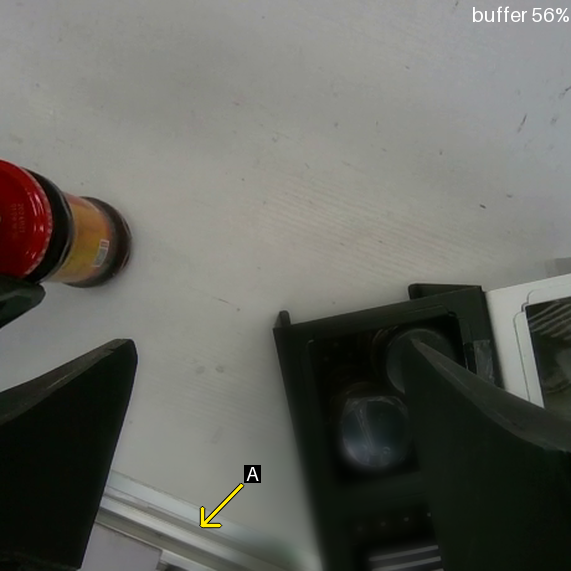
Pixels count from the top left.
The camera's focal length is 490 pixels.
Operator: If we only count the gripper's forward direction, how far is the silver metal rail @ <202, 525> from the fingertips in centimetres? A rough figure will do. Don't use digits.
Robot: Two centimetres
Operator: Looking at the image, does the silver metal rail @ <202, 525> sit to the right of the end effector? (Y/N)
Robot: N
